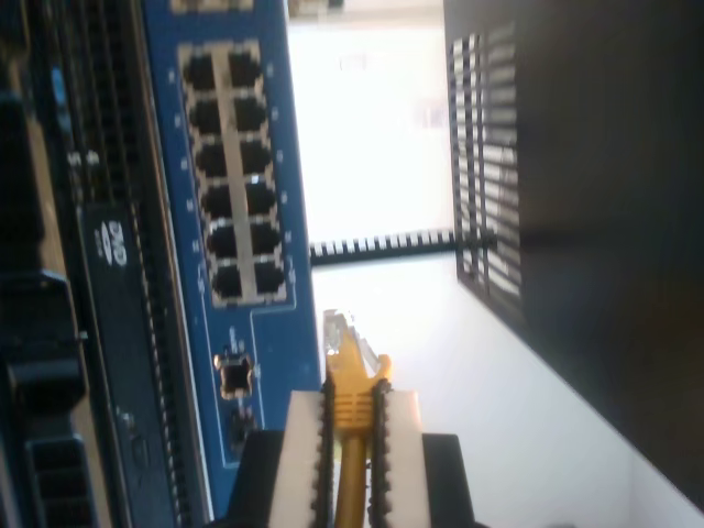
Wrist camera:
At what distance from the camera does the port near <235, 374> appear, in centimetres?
about 24.1 centimetres

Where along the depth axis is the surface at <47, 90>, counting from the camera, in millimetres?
about 202 millimetres

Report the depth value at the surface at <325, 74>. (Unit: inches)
about 99.6 inches

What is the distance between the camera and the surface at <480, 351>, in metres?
about 3.406 metres

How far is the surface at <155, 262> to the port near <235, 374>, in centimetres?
about 5.1 centimetres

